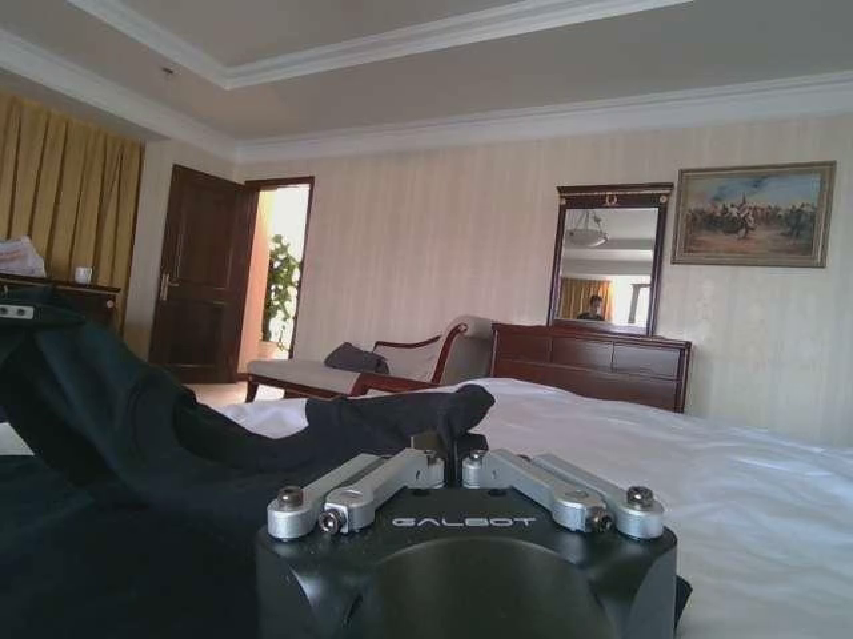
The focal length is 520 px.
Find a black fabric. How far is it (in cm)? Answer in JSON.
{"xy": [348, 358], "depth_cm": 408.9}
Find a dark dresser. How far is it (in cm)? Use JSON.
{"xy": [635, 369], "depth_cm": 295.5}
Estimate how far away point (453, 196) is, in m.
4.140
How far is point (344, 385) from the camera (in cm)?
354.3
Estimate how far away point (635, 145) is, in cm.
349.1
